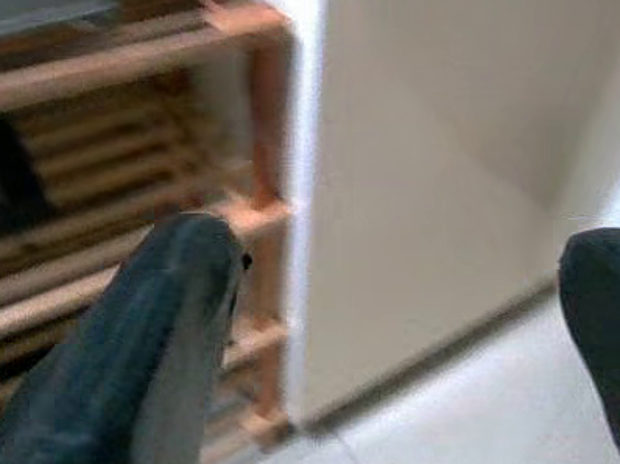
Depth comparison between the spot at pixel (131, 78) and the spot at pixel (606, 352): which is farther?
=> Ranking the spot at pixel (131, 78) and the spot at pixel (606, 352) by depth, the farther comes out as the spot at pixel (131, 78).
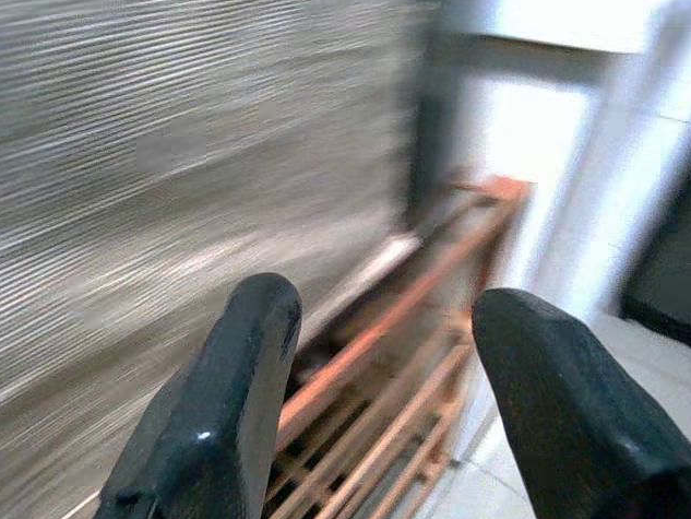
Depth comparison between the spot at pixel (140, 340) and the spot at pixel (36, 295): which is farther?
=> Ranking the spot at pixel (140, 340) and the spot at pixel (36, 295) by depth, the farther comes out as the spot at pixel (140, 340).
